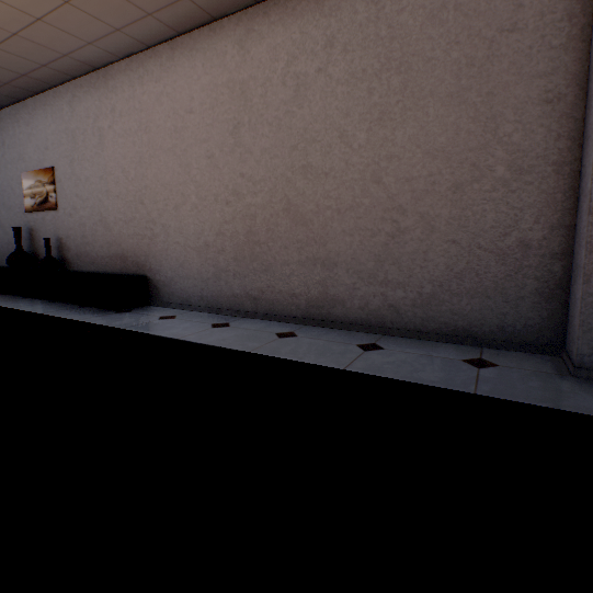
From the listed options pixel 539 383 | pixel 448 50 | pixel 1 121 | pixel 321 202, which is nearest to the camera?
pixel 539 383

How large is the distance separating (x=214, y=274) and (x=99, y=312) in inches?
56.8

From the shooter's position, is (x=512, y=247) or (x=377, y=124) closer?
(x=512, y=247)

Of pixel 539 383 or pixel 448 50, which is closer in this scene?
pixel 539 383

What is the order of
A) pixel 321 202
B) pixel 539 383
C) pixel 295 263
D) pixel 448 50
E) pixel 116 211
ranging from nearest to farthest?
pixel 539 383 < pixel 448 50 < pixel 321 202 < pixel 295 263 < pixel 116 211

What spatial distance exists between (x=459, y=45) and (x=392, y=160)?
0.88 meters

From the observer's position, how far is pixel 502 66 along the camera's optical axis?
91.4 inches

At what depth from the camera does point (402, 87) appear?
2.66m

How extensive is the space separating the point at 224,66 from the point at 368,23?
1513mm

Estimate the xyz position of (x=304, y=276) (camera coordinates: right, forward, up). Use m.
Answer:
(0.08, 3.35, 0.20)

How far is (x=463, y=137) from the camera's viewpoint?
2.51 meters

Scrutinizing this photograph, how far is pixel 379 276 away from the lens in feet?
9.79

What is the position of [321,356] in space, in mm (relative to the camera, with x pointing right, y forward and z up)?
(181, 2495, -419)

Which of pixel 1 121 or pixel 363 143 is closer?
pixel 363 143

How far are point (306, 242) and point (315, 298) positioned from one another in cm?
54

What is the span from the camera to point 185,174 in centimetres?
392

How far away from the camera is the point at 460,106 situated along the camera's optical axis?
2.48 m

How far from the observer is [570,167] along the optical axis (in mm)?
2228

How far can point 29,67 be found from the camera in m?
4.34

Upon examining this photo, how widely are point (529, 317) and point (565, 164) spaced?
1044 mm

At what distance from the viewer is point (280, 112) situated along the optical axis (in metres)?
3.22

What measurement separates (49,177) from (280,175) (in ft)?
13.5

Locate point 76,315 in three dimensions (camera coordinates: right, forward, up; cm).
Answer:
(-248, 401, -20)
